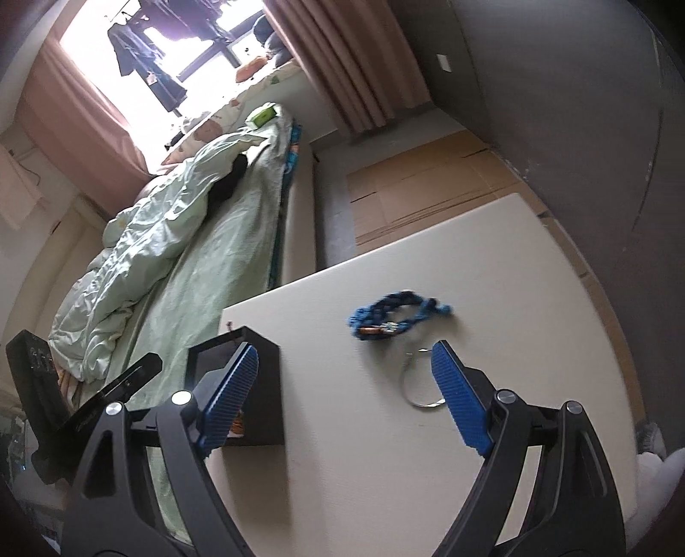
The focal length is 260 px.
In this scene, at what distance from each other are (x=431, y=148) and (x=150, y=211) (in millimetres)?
1382

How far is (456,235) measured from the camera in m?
0.266

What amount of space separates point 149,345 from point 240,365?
1.856ft

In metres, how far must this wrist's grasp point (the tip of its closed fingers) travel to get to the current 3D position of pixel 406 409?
0.114

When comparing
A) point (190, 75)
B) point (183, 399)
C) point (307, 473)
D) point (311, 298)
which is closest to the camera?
point (183, 399)

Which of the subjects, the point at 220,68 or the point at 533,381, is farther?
the point at 220,68

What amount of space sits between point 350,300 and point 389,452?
16.3 centimetres

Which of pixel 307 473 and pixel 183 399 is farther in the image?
pixel 307 473

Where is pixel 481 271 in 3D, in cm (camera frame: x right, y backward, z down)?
(13.4, -23.0, -0.4)

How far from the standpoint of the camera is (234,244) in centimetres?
53.4

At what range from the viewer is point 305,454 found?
20.9 centimetres

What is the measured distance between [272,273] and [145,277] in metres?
0.404

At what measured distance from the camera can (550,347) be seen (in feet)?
0.522

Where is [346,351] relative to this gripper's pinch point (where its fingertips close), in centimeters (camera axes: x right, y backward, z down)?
(0.2, -12.7, 3.9)

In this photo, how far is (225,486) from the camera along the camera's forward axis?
0.212 metres

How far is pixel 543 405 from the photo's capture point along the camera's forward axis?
0.457ft

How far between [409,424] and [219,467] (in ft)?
0.781

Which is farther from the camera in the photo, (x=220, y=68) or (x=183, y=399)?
(x=220, y=68)

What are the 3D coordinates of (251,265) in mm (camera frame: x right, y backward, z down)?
(-194, -532, -20)

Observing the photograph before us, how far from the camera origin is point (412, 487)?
0.502 feet

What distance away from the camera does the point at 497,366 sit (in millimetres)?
178

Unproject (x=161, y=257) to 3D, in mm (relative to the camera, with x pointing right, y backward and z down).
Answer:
(-507, -609, -49)

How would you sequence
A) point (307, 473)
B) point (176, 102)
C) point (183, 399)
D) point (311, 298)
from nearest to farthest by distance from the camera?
point (183, 399) → point (307, 473) → point (311, 298) → point (176, 102)

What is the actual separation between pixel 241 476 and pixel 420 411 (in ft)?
0.697

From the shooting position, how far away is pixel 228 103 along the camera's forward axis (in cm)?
129.7

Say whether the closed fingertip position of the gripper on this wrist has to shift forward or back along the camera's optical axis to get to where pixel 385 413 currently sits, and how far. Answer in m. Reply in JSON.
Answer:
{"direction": "forward", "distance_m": 0.073}

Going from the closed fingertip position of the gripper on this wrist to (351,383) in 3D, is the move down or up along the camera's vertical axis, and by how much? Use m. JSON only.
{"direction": "down", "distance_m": 0.065}
